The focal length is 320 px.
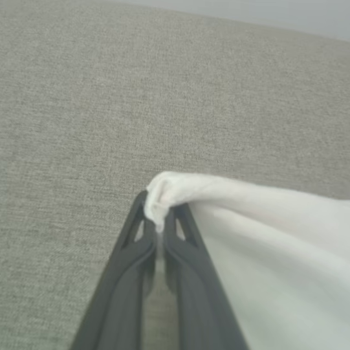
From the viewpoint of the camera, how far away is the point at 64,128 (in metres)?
0.194

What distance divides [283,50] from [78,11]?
0.210 meters

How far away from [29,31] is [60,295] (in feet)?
0.784

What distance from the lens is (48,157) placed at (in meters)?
0.178

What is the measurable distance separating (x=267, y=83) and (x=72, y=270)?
0.211 meters

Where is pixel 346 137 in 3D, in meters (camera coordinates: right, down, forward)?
(0.125, -0.027, 0.229)

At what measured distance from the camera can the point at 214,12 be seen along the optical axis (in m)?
0.528

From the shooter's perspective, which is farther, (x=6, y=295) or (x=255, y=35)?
(x=255, y=35)

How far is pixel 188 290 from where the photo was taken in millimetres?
70

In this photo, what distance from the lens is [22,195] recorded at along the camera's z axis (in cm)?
16.1

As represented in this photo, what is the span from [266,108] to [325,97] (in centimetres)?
6.1

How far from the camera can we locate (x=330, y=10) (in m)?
0.518

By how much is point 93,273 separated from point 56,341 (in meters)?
0.030

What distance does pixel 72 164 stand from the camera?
17.7cm

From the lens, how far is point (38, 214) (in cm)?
15.5

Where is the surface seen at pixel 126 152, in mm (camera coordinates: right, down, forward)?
(-29, -13, 189)

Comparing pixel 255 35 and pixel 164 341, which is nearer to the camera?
pixel 164 341

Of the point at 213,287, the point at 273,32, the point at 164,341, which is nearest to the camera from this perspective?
the point at 213,287

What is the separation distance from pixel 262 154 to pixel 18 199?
0.479 feet

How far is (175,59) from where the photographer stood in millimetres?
270

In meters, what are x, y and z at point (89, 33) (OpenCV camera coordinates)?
(-0.077, -0.127, 0.281)

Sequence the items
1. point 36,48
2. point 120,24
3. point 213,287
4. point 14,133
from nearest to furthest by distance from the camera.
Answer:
point 213,287, point 14,133, point 36,48, point 120,24

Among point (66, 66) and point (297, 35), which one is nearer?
point (66, 66)
